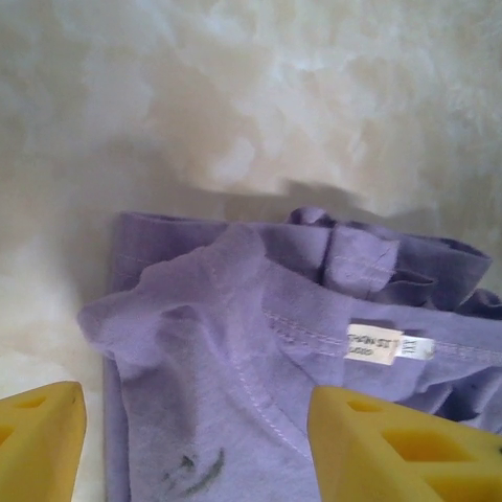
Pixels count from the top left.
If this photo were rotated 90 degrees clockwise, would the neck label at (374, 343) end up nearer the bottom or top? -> Bottom.
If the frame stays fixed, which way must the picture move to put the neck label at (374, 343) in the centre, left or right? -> Left.
